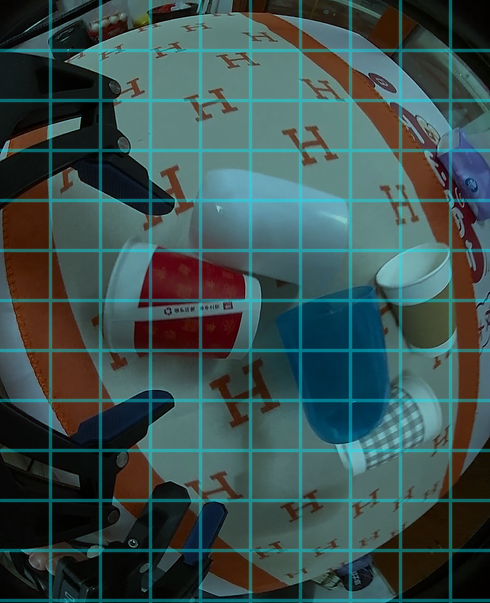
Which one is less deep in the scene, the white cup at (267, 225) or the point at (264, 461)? The white cup at (267, 225).
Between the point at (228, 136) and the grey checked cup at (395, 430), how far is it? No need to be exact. 28 centimetres.
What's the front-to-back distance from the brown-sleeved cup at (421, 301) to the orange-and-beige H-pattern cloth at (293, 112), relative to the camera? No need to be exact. 5 centimetres.
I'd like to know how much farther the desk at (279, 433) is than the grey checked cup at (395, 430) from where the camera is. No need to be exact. 5 centimetres.
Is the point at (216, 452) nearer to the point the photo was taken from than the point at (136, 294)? No.
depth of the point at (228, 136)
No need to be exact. 17 centimetres.
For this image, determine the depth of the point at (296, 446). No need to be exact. 17 centimetres.
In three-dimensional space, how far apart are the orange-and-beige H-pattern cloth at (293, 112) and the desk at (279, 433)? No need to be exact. 31 centimetres.
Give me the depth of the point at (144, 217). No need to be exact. 17 centimetres.
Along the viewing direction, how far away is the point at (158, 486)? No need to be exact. 8 centimetres.
